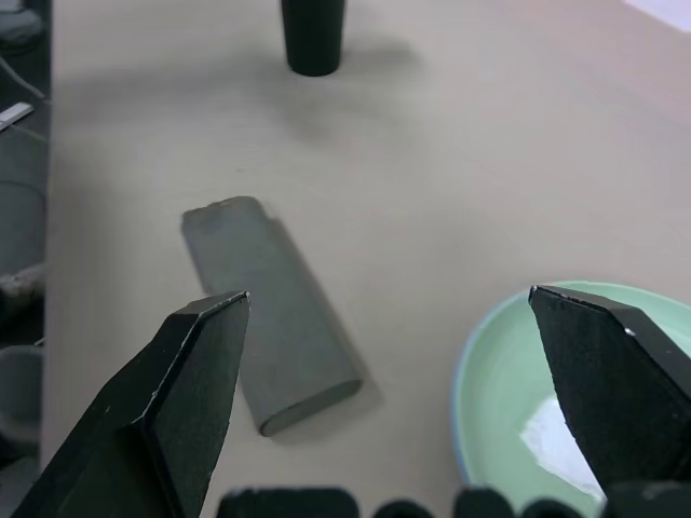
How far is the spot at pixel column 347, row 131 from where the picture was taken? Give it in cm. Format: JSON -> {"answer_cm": 39.9}
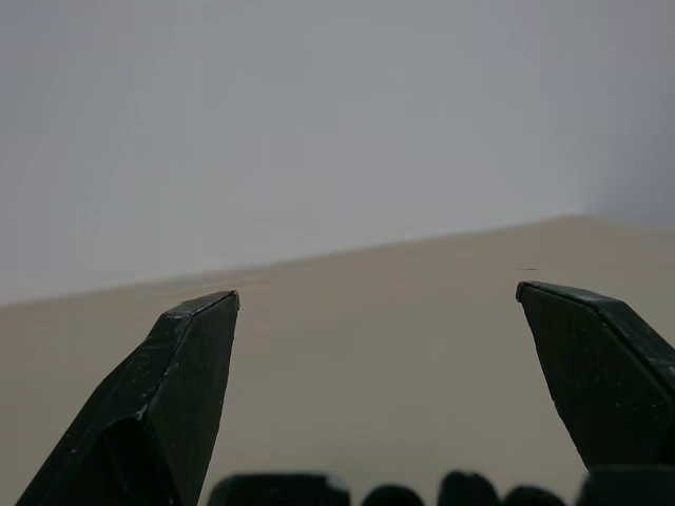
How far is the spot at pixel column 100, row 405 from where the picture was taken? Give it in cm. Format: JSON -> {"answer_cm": 6.0}
